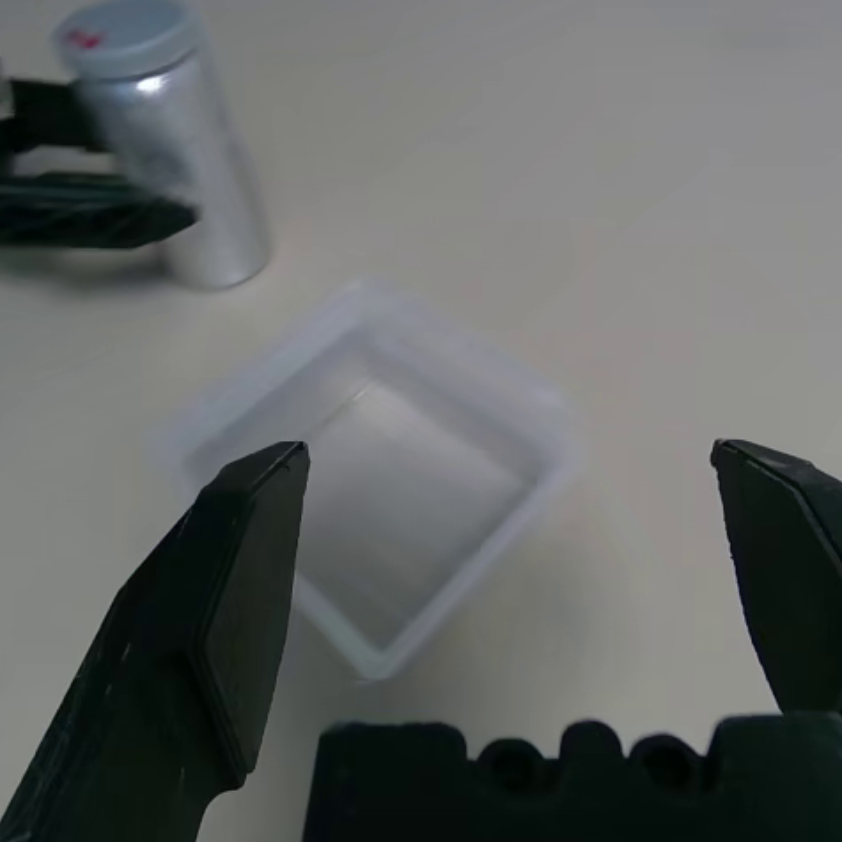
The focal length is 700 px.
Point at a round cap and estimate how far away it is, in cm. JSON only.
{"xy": [126, 36], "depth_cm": 26.4}
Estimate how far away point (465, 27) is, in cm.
52.3
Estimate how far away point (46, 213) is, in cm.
28.5
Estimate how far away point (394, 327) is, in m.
0.315
